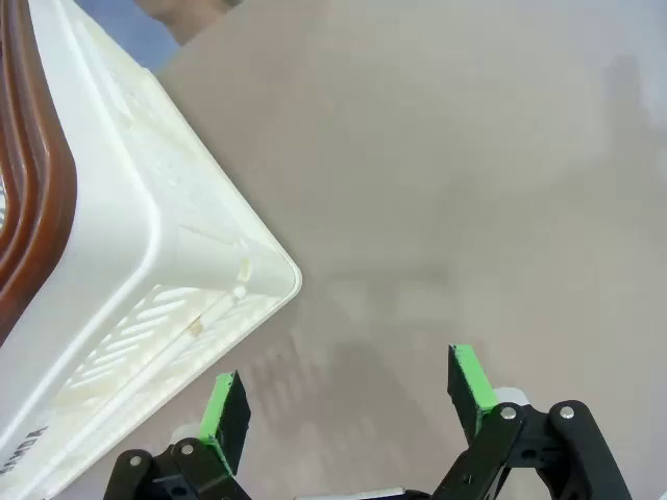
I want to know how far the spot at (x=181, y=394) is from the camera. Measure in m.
About 0.259 m.
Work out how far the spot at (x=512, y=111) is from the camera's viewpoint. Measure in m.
Maybe 0.251 m.
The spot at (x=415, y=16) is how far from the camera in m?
0.273 m.
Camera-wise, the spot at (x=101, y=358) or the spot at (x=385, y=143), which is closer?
The spot at (x=101, y=358) is in front.
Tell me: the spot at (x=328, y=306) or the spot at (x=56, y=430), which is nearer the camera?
Closer: the spot at (x=56, y=430)
